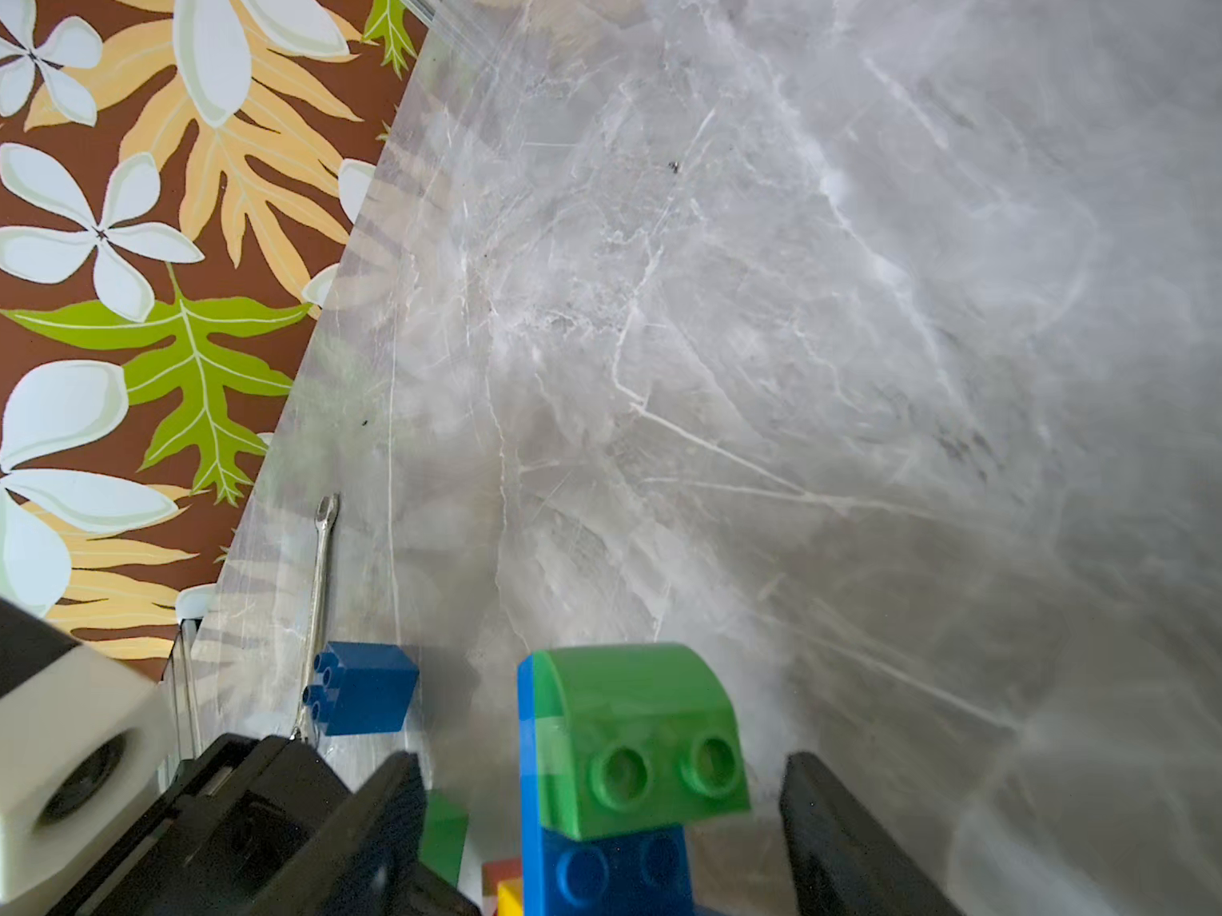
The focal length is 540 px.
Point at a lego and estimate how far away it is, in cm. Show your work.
Position in the image: (359, 694)
Edge pixels: (306, 687), (413, 692)
Span in pixels = √((413 - 306)² + (692 - 687)²) = 107 px
Actual span ≈ 5.2 cm
Distance from the camera = focal length · actual span / span in pixels = 540 · 5.2 / 107 = 26.2 cm
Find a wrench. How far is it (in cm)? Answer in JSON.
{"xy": [327, 511], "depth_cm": 41.5}
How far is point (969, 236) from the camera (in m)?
0.15
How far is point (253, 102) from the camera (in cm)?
54.3
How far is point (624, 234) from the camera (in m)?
0.26
